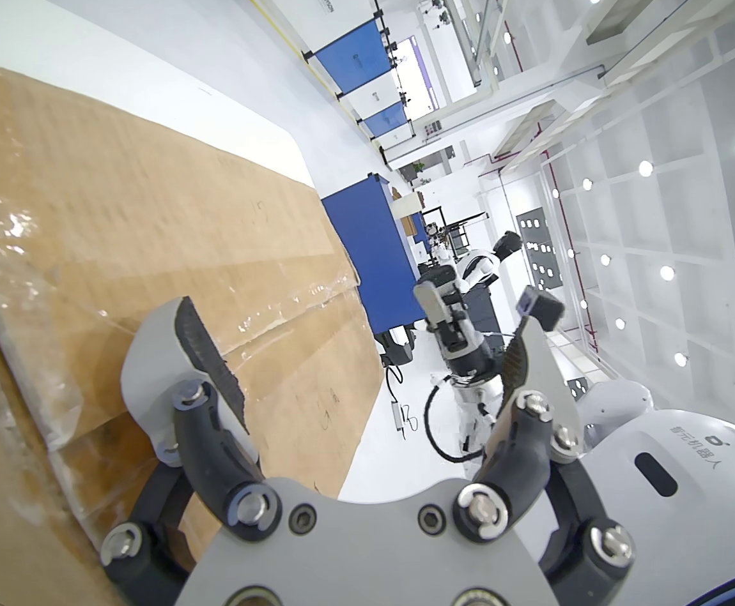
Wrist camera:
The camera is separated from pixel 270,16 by 309 cm.
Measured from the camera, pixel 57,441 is 8 cm away.
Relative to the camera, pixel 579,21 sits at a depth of 424 cm.
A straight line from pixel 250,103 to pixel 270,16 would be 178 cm long.
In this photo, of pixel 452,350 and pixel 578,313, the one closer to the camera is pixel 452,350.
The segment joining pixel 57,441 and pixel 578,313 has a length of 897 cm.
